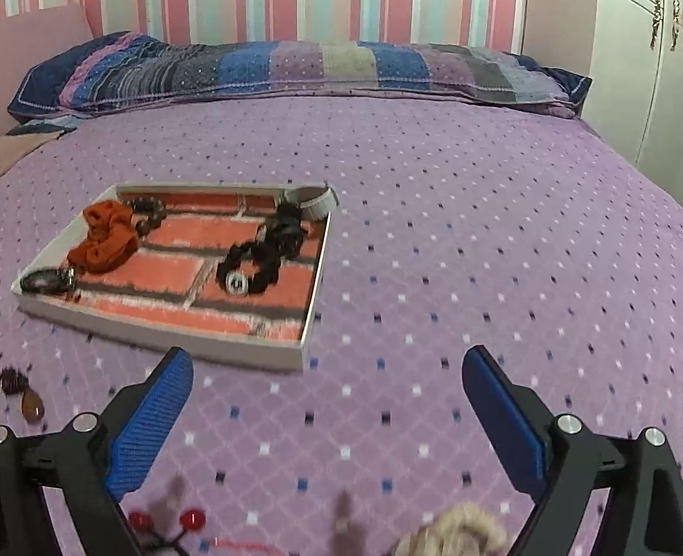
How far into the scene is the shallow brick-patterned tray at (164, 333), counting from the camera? About 24.4cm
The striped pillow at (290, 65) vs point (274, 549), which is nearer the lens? Point (274, 549)
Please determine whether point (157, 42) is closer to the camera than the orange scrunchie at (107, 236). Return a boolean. False
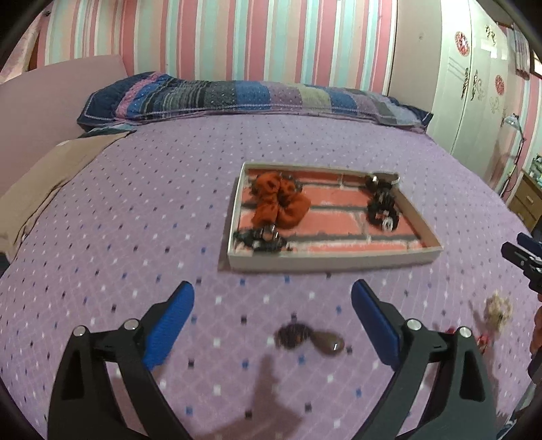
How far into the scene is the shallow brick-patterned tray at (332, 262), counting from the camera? About 24.2cm
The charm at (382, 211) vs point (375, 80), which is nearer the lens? The charm at (382, 211)
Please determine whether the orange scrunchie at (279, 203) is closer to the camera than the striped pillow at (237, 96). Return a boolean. True
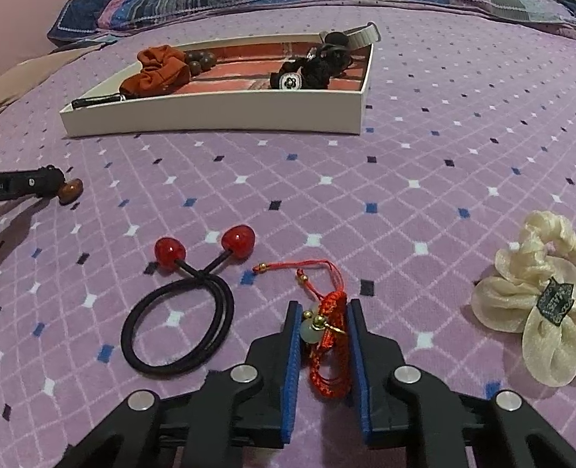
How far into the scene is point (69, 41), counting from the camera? About 102.4cm
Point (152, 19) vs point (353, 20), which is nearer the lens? Point (353, 20)
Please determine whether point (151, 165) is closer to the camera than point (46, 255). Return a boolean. False
